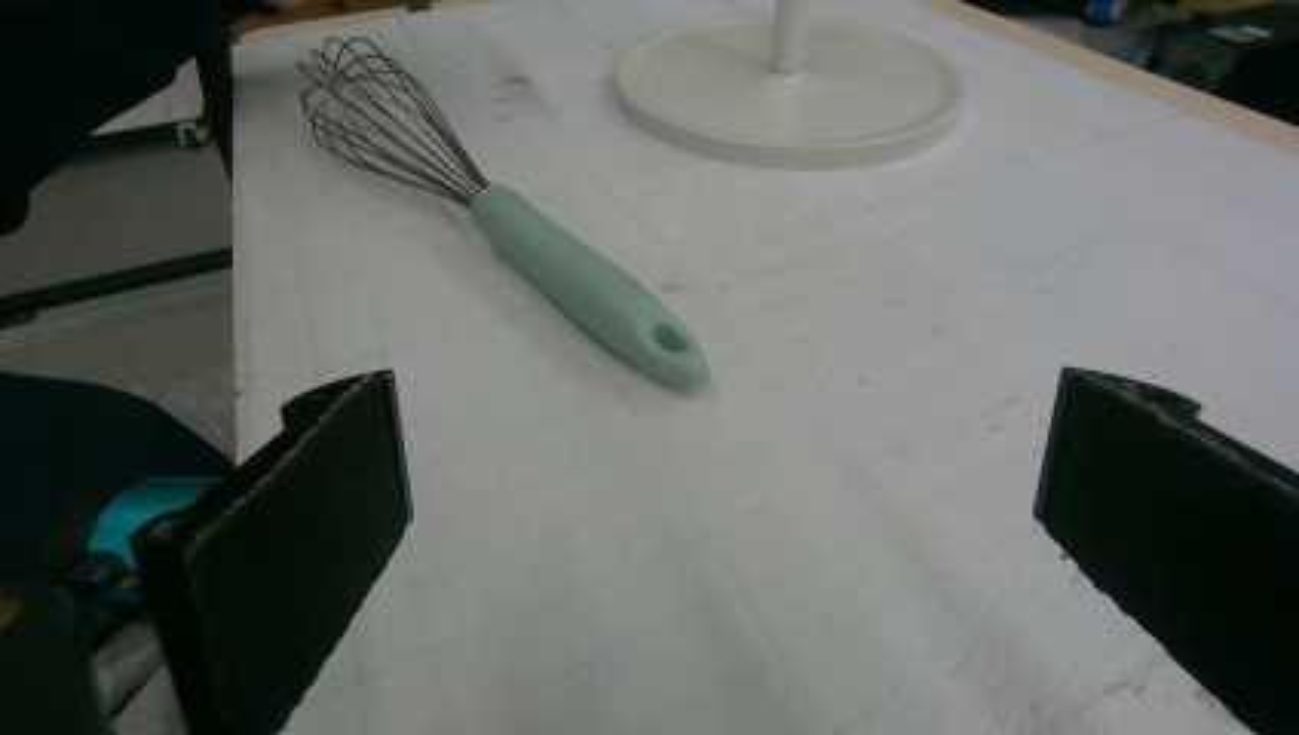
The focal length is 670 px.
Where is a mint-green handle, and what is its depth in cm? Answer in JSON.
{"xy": [611, 304], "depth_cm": 23.2}
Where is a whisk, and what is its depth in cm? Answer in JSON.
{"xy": [381, 127], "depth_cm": 37.9}
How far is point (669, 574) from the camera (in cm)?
18.1
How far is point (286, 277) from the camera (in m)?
0.281
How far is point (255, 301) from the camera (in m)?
0.270
